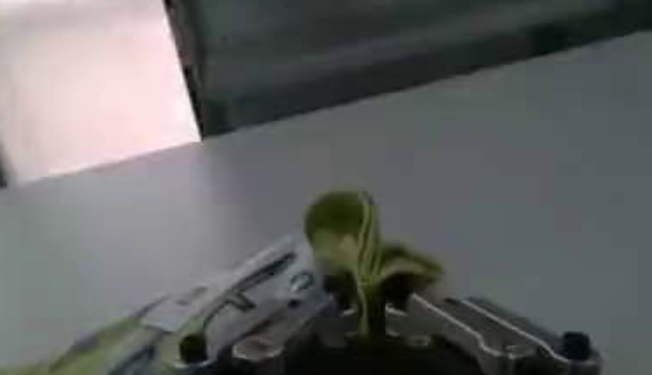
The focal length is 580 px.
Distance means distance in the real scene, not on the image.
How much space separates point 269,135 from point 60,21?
1269mm

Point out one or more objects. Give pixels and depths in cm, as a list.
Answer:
- white label (239,288): 34.3 cm

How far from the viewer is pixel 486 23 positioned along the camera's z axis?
46.24 inches

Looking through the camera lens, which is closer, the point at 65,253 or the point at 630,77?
the point at 65,253

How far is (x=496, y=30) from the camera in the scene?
3.872 ft

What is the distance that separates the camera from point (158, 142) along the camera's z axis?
1.748 metres

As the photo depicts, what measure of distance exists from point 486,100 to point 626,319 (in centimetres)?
32.8

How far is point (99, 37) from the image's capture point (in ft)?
5.282

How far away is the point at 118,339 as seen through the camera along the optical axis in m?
0.319

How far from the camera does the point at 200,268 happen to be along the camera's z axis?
1.262ft

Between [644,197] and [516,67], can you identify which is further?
[516,67]

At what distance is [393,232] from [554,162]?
0.140m

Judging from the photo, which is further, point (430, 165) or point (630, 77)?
point (630, 77)

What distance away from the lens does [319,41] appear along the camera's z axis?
1.275 meters

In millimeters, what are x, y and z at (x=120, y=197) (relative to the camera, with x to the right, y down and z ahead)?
(-184, 8, 521)

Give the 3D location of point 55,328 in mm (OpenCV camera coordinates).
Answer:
(-163, 84, 355)

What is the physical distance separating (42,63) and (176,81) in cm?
37.4

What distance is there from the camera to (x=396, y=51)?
115.7 centimetres
